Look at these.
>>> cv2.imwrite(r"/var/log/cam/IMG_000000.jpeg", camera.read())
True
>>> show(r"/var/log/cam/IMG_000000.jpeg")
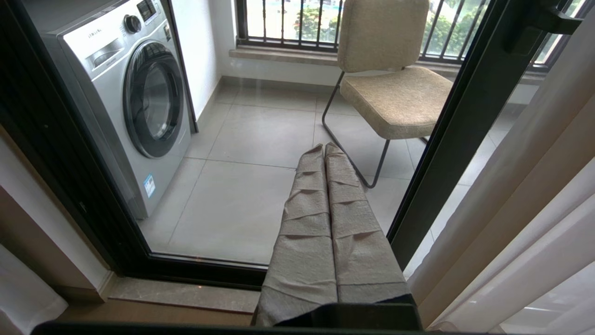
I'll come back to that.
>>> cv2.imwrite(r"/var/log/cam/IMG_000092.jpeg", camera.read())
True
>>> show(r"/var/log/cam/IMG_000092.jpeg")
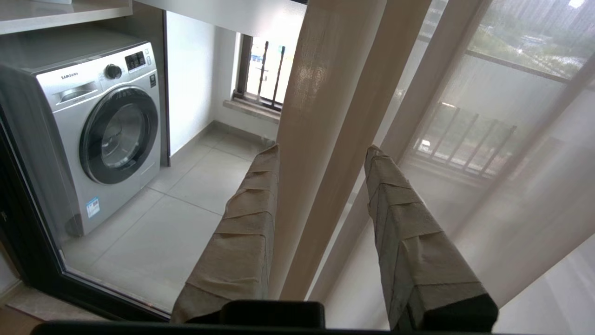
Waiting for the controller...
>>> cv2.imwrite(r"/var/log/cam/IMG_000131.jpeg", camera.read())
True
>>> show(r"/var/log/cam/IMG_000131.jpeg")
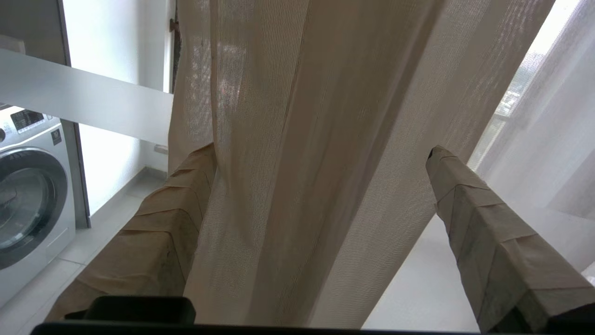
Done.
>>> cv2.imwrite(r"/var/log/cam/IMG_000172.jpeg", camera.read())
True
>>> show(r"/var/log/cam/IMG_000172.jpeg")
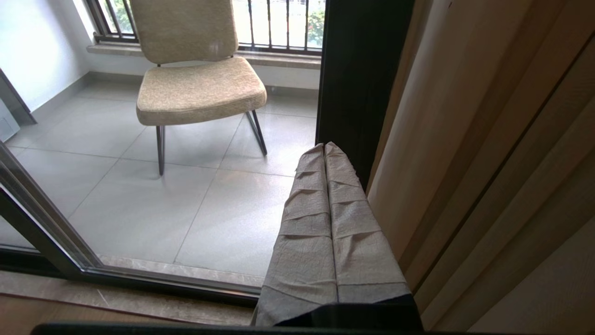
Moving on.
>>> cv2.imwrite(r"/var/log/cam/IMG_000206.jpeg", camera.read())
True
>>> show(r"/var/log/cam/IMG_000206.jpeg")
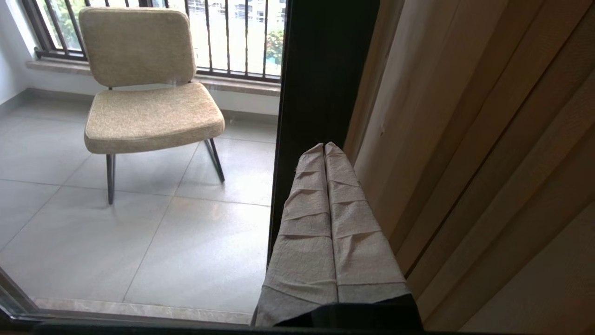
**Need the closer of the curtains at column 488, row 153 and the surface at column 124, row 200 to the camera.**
curtains at column 488, row 153

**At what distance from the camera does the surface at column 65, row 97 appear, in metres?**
2.20

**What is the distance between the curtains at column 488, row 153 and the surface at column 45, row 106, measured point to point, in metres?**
2.74

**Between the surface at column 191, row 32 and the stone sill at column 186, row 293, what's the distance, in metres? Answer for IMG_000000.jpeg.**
1.34

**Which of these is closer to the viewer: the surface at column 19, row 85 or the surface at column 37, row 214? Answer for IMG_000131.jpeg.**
surface at column 19, row 85

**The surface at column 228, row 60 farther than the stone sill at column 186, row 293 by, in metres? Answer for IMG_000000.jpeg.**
1.02

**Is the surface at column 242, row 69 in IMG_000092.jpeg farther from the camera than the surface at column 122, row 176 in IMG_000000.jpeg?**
yes

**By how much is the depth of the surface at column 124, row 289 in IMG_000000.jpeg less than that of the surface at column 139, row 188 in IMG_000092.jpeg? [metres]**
0.60

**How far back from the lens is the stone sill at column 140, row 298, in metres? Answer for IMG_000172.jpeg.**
1.19

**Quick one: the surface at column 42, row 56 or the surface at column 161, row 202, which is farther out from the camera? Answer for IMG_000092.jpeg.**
surface at column 161, row 202

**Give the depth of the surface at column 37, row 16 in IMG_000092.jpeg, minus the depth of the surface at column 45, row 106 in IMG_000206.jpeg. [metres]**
-0.95

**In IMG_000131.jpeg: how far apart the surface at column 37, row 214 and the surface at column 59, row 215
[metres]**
0.10

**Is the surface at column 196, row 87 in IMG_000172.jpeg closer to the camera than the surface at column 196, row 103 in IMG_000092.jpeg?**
yes

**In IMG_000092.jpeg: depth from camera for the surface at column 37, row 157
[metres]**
1.12

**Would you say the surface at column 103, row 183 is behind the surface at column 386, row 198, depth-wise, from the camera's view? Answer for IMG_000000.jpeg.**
no

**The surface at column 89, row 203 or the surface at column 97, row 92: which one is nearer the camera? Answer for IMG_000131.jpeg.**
surface at column 97, row 92

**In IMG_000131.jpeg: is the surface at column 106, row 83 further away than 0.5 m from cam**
no

